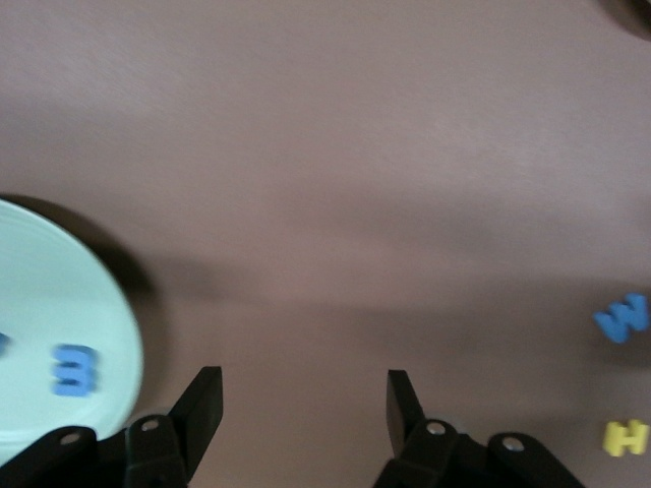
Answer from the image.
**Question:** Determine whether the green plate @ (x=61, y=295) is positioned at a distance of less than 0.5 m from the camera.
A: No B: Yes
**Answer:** B

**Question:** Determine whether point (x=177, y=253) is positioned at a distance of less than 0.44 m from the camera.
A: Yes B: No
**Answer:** A

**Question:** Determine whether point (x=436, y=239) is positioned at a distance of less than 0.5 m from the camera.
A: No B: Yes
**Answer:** B

